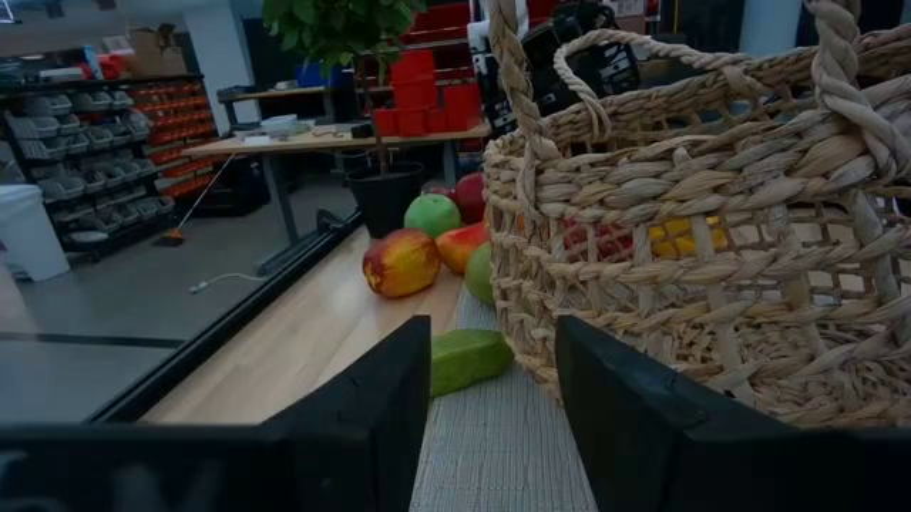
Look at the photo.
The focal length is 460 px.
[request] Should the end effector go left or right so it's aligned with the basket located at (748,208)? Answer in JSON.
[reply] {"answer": "right"}
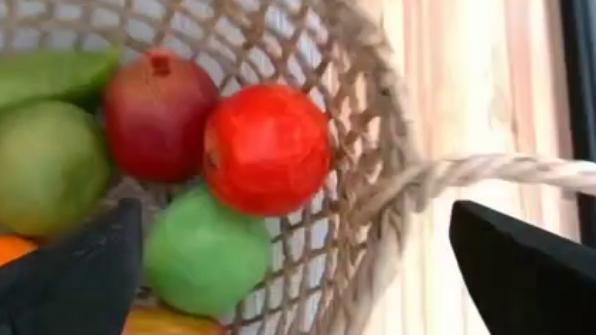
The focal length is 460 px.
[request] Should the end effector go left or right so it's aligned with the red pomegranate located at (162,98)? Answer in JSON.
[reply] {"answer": "left"}
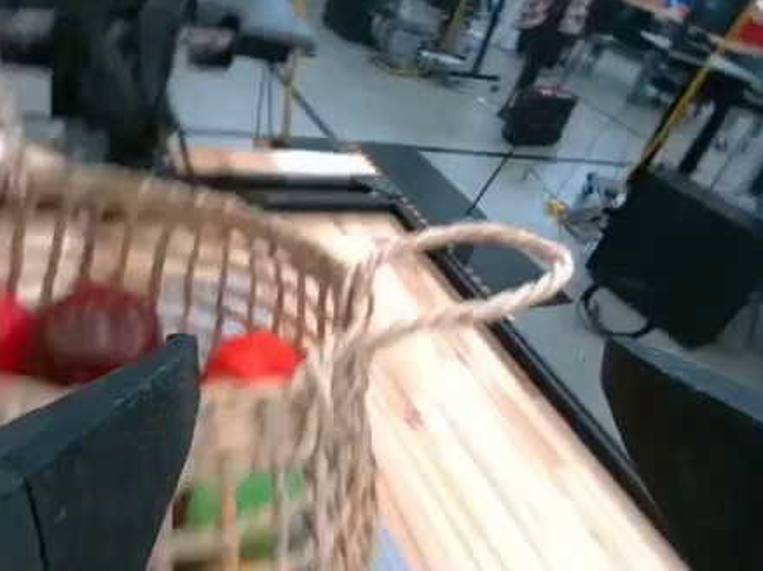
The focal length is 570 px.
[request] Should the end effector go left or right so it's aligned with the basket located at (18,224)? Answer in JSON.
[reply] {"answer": "left"}
